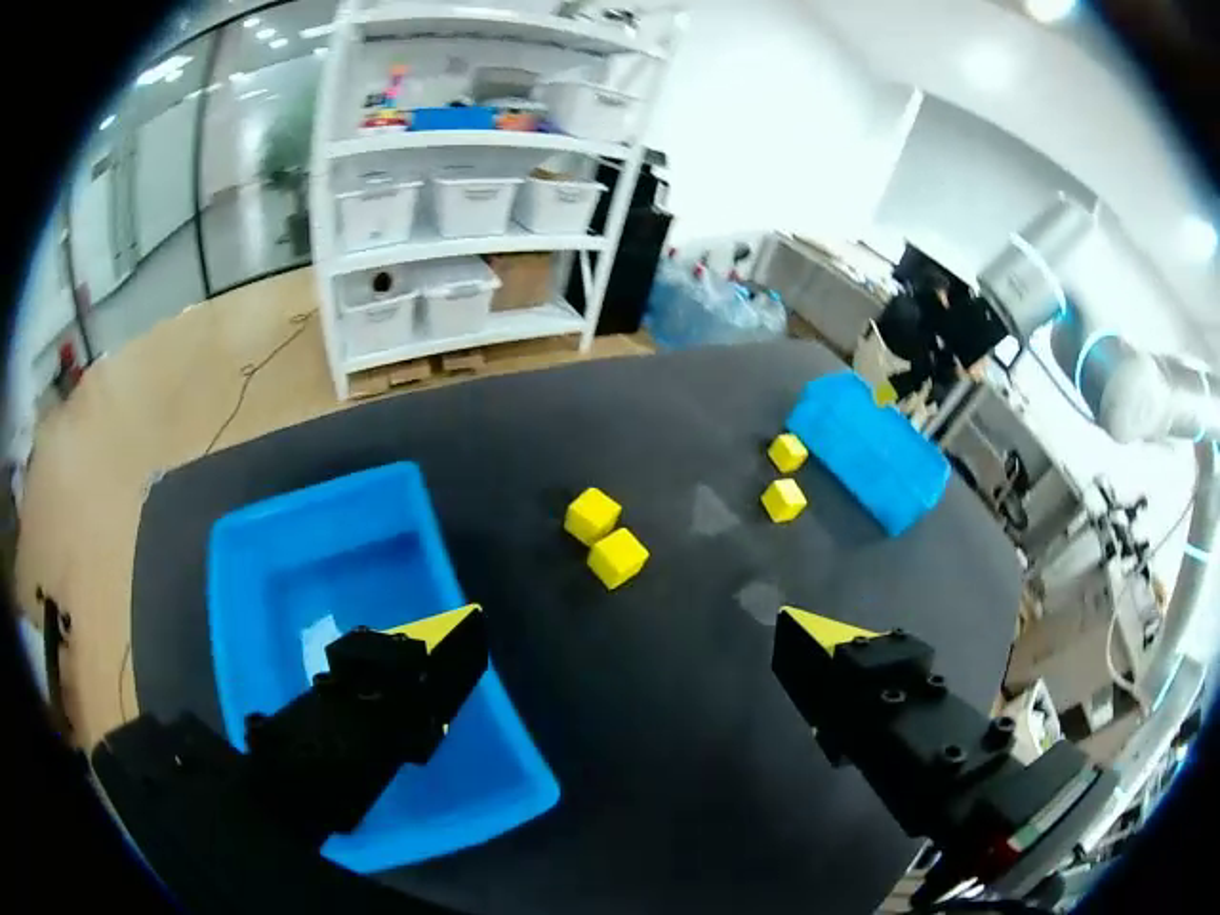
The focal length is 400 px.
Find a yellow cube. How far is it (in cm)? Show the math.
Position in the image: (616, 557)
Endpoints: (599, 575), (635, 539)
Apparent size = √((635 − 599)² + (575 − 539)²) = 51 px
Physical size ≈ 3.9 cm
Depth = focal length × physical size ÷ apparent size = 400 × 3.9 ÷ 51 = 30.6 cm
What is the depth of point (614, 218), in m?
1.39
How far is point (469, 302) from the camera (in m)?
1.32
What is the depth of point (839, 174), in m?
2.26
